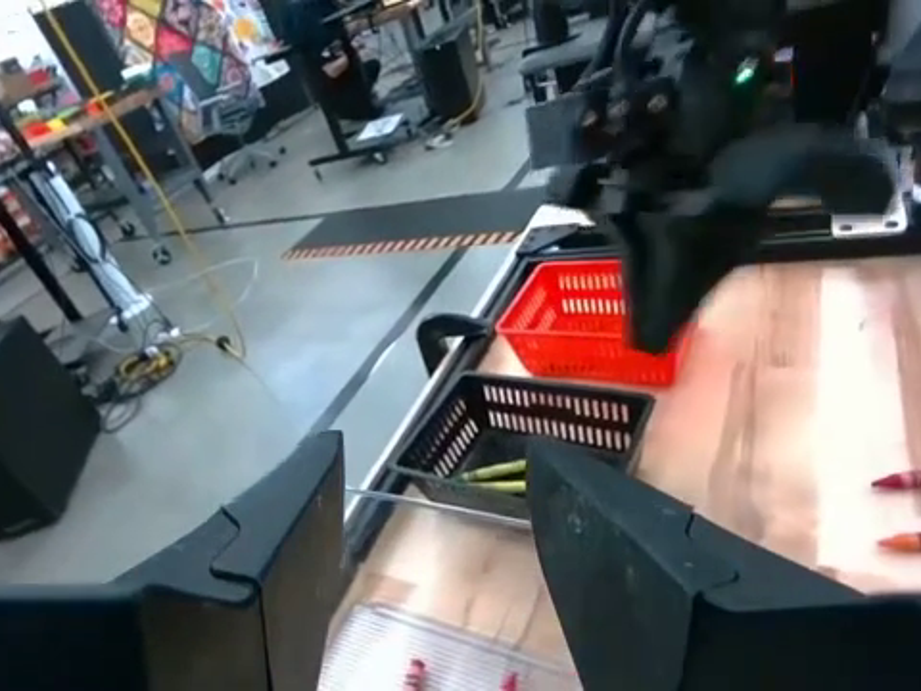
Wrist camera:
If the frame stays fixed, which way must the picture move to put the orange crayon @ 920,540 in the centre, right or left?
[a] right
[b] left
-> [b] left
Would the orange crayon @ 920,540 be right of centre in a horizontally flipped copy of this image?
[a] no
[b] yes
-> [a] no
